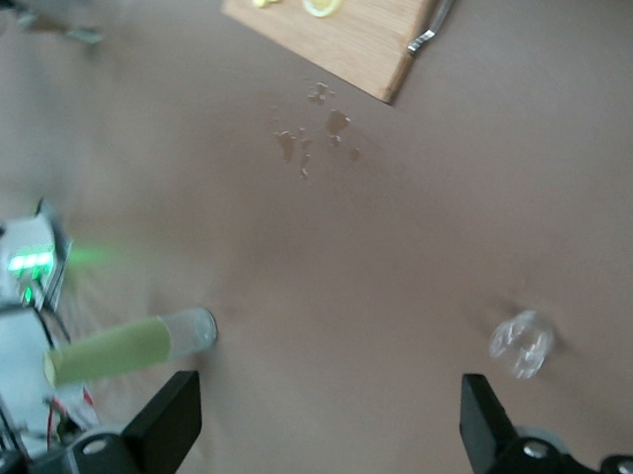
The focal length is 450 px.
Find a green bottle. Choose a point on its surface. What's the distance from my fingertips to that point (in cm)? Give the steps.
Where the fingertips would meet: pixel (334, 383), depth ≈ 16.4 cm
Green bottle: pixel (119, 350), depth ≈ 61.7 cm
Ahead = object depth - fingertip depth = 61.7 - 16.4 = 45.3 cm
Right of the fingertips ≈ -33.0 cm
Down from the fingertips ≈ 12.0 cm
Distance = √(ahead² + right² + down²) = √(45.3² + (-33.0)² + 12.0²) = 57.3 cm
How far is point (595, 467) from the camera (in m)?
0.421
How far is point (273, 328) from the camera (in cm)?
66.4
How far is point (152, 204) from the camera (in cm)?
83.8
